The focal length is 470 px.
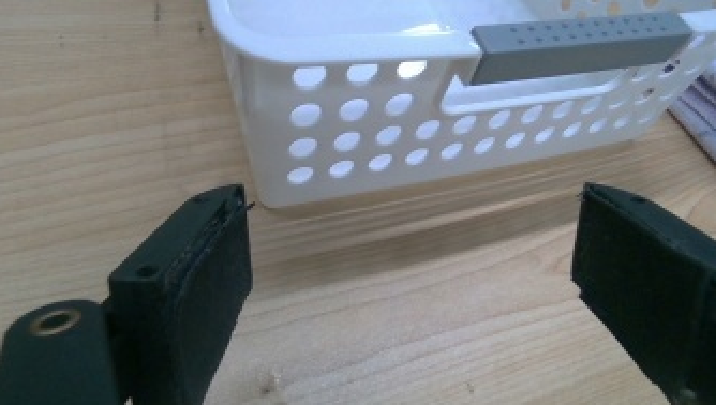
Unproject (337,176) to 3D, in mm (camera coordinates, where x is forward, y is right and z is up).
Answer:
(168, -7, 9)

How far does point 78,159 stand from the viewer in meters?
0.18

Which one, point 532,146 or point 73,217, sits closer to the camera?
point 73,217

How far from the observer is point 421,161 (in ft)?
0.58

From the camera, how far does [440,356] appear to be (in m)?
0.15

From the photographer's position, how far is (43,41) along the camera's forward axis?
0.21m

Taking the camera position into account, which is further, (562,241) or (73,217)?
(562,241)

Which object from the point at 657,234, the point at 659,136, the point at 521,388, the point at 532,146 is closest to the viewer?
the point at 657,234

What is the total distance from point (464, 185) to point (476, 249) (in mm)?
32

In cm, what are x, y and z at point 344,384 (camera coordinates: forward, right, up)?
(14.6, -0.4, -5.6)

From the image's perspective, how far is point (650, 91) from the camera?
0.19 metres

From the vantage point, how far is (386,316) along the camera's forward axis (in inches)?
6.33

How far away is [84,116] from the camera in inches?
7.55

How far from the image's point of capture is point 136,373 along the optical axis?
6.9 cm

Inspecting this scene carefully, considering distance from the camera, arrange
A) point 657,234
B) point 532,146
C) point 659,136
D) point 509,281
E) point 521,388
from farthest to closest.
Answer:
point 659,136 > point 532,146 > point 509,281 > point 521,388 > point 657,234

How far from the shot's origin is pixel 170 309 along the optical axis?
66 millimetres

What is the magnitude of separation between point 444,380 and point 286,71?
0.351 feet

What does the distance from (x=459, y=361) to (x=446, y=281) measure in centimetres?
2.9

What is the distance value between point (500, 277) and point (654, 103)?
11.0 cm

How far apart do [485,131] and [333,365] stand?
10.0 centimetres

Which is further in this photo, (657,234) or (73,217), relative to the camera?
(73,217)

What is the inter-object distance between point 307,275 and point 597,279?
0.10m

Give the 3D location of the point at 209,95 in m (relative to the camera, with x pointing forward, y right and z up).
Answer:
(0.209, -0.067, 0.049)
